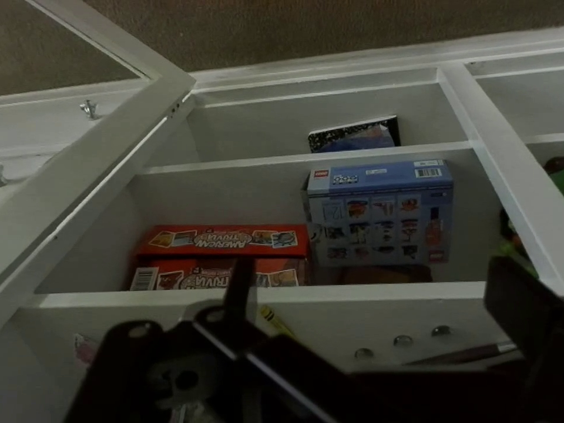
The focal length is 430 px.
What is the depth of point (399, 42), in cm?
89.4
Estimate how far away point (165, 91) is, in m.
0.819
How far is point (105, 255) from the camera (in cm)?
61.3
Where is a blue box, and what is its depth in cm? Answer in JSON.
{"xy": [376, 204], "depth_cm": 58.2}
